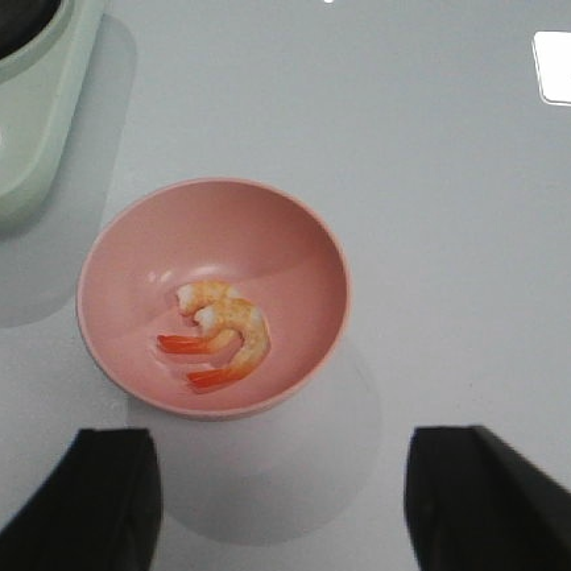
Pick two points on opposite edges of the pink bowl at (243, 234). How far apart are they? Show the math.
True size: about 13.2 cm
Opposite edges: (98, 238), (329, 354)
Size in the image = sqrt((329 - 98)^2 + (354 - 238)^2) = 258 px
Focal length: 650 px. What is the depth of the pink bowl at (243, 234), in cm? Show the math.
Distance from the camera = focal length * true size / size in the image = 650 * 13.2 / 258 = 33.3 cm
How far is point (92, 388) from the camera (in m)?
0.359
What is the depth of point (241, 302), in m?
0.361
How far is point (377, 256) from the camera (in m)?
0.401
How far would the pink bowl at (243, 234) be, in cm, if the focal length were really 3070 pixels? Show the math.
Distance from the camera = focal length * true size / size in the image = 3070 * 13.2 / 258 = 157.1 cm
